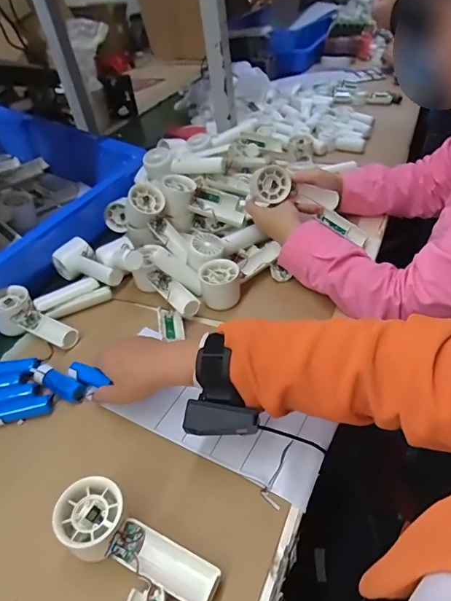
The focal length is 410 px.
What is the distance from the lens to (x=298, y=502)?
0.40 metres

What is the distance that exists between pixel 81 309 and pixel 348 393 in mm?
424

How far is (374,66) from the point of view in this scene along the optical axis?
1.48 metres

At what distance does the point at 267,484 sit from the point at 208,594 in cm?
10.6

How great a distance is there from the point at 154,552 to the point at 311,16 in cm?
226.9

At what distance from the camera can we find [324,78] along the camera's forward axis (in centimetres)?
139.7

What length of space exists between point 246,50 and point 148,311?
4.197 feet

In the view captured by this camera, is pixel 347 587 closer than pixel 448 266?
No

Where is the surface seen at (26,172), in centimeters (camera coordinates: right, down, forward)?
(-42.2, -27.3, 89.3)

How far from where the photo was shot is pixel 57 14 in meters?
1.00

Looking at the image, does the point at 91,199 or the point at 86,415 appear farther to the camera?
the point at 91,199

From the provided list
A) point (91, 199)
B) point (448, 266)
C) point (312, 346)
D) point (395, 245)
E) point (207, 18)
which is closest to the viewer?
point (312, 346)

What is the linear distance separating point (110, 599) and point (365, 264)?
466mm

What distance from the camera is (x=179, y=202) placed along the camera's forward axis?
0.69 m

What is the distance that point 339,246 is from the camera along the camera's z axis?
0.57 meters

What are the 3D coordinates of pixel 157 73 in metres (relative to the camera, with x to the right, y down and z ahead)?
(-0.286, -0.961, 1.766)

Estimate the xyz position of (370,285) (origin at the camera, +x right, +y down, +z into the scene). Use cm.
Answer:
(18.7, -1.9, 52.6)

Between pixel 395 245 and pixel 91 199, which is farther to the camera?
pixel 395 245

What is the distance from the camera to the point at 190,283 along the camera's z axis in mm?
618

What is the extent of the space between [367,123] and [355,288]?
26.02 inches

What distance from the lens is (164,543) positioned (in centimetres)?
36.5

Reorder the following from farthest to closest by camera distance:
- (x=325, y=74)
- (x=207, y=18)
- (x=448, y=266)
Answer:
(x=325, y=74) → (x=207, y=18) → (x=448, y=266)

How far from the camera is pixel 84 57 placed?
3.940 feet
